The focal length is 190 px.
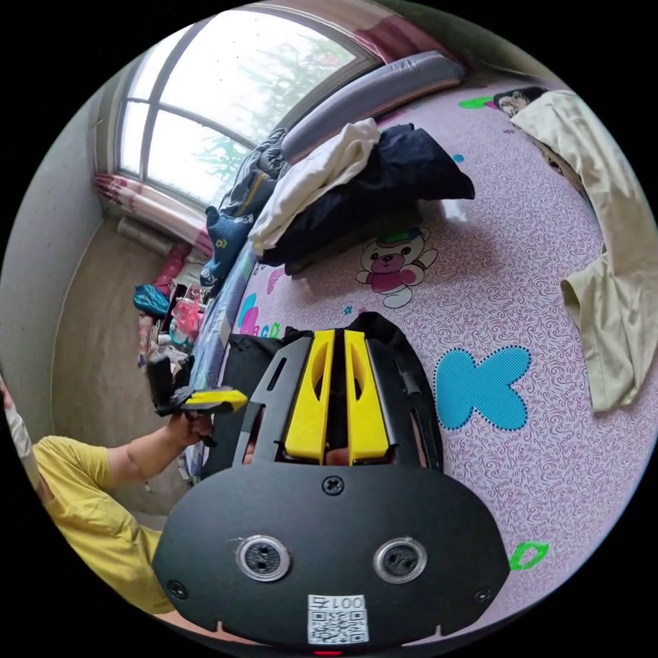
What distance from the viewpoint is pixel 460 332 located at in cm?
17.1

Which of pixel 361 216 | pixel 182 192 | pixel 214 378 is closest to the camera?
pixel 361 216

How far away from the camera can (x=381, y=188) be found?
176 millimetres

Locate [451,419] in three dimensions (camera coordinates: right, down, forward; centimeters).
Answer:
(11.4, 7.9, 15.2)

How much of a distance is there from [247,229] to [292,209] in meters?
0.873

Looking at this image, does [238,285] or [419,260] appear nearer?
[419,260]

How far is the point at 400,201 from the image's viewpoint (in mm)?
184

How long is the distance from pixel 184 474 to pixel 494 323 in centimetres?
383.6

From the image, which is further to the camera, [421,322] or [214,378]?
[214,378]

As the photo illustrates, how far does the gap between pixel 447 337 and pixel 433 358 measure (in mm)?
26

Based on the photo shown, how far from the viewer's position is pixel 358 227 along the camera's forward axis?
0.844 feet

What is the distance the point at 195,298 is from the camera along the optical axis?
1.484m

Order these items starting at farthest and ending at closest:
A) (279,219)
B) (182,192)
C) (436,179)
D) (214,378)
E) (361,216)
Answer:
(182,192) > (214,378) > (279,219) > (361,216) > (436,179)

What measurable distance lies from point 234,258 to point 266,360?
86.0 cm

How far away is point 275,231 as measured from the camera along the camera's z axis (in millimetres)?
336

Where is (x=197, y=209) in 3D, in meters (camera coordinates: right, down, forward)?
(-1.695, -1.602, 1.799)

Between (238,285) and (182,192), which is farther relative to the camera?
(182,192)

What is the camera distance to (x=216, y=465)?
1.604ft

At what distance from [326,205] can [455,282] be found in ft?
0.637

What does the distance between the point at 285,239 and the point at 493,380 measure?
36.3 cm

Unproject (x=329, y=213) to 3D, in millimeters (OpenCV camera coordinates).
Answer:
(-2, -166, 233)

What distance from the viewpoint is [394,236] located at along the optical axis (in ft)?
0.892

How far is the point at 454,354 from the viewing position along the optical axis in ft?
0.557
